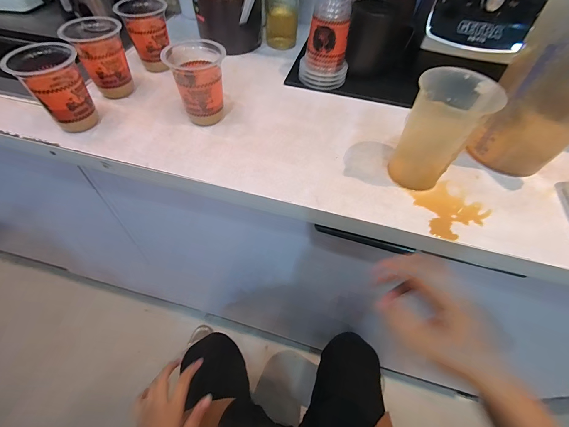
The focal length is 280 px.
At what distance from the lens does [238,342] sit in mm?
1112

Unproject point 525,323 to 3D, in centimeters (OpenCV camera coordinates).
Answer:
(87.8, 40.4, 102.6)

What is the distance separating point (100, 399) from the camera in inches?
41.91

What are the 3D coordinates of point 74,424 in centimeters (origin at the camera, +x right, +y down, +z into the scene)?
(-77.9, 78.3, 100.3)

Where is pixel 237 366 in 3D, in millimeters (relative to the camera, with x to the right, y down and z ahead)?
(-113, 368, 658)

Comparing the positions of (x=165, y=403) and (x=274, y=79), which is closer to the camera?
(x=165, y=403)

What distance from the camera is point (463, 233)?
0.370 m

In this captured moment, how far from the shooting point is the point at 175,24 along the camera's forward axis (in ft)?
2.513

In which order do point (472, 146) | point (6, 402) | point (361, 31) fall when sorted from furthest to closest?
point (6, 402) > point (361, 31) > point (472, 146)

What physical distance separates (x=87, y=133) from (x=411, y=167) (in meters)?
0.512

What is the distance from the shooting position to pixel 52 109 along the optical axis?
0.414 metres

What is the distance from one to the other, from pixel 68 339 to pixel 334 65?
141.7 cm

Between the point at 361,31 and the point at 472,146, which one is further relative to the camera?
the point at 361,31

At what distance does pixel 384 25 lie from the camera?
1.715 feet

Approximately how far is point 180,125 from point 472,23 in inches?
20.91

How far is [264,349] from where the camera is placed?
1.093 metres

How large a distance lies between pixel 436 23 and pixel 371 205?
0.374 meters

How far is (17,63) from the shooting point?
15.49 inches

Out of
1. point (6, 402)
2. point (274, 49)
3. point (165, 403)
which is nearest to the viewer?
point (165, 403)

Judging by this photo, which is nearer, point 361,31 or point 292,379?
point 361,31

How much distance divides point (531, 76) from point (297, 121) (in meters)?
0.318

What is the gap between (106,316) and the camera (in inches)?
46.73

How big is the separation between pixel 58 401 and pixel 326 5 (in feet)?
4.909
